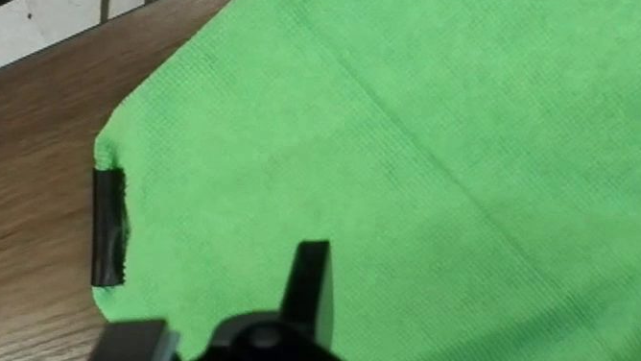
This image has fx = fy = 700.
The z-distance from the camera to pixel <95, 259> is 12 inches.
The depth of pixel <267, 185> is 12 inches.
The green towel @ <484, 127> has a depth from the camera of 11 inches.
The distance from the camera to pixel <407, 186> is 11 inches.
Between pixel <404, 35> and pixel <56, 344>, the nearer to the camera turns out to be pixel <404, 35>.
